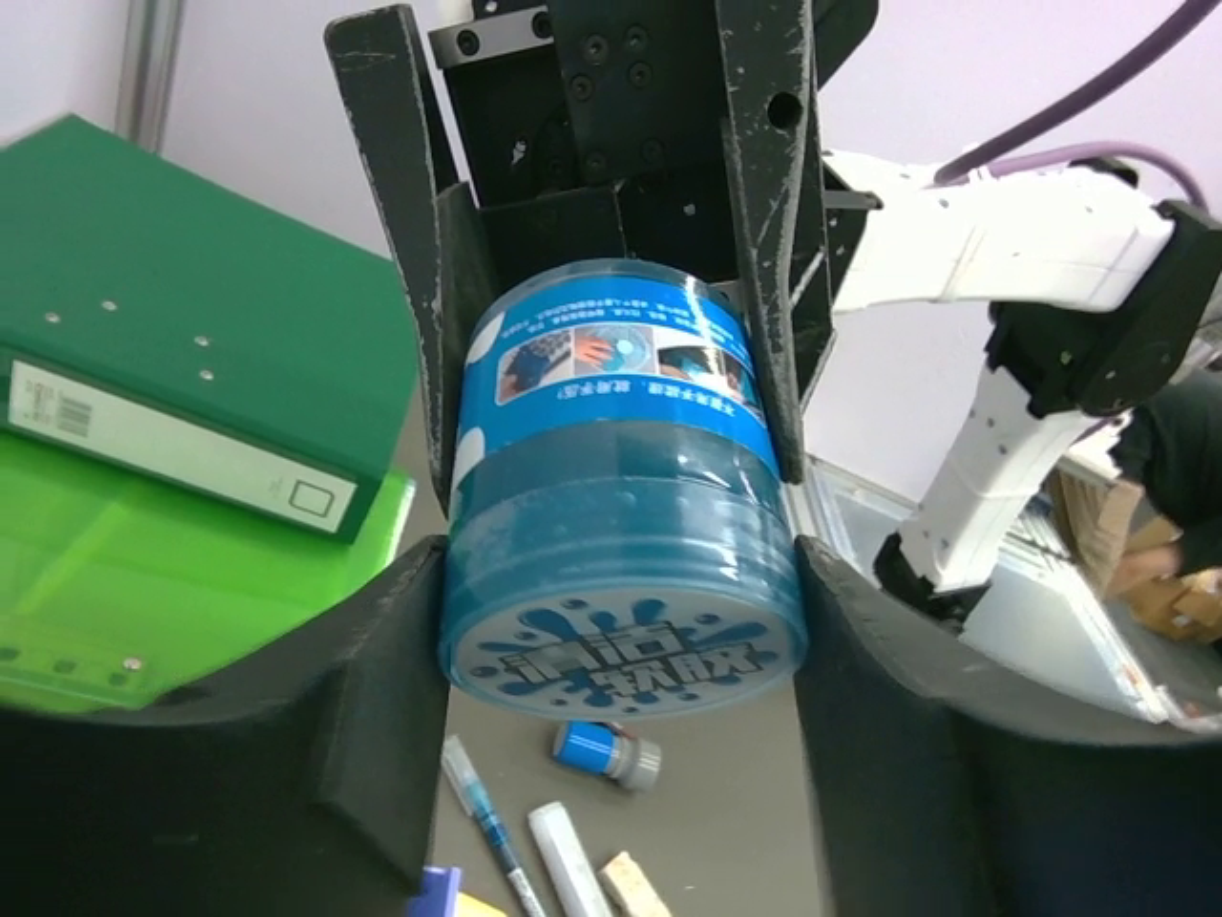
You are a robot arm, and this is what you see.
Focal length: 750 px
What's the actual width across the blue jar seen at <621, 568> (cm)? roughly 5.7 cm
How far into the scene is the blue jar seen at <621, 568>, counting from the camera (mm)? roughly 105 mm
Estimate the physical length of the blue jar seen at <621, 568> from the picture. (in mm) roughly 87 mm
